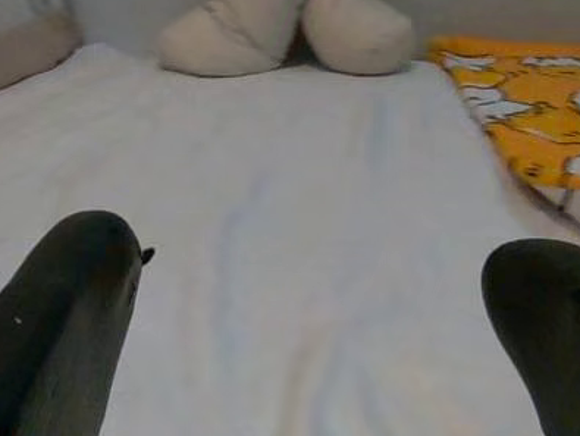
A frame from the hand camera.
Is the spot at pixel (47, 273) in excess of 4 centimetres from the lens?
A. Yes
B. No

A

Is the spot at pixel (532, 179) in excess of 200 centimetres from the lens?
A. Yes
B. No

B

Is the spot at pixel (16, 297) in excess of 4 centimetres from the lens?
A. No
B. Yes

B

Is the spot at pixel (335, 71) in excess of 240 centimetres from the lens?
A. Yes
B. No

B

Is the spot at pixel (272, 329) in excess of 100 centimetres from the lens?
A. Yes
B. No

B

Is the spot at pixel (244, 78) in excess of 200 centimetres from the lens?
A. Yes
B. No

B

